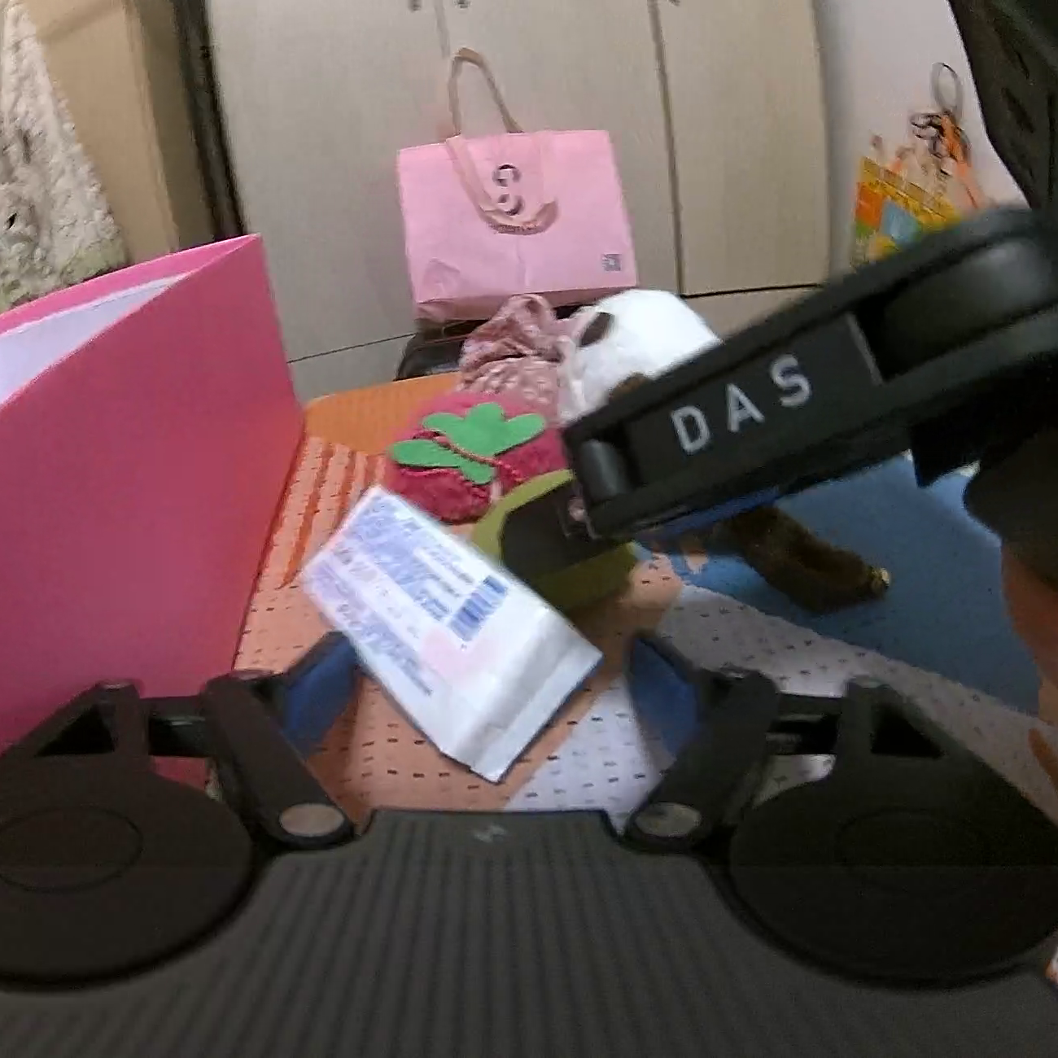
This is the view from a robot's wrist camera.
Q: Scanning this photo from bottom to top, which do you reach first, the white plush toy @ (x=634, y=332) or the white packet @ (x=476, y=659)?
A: the white packet
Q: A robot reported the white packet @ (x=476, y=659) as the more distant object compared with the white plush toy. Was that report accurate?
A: no
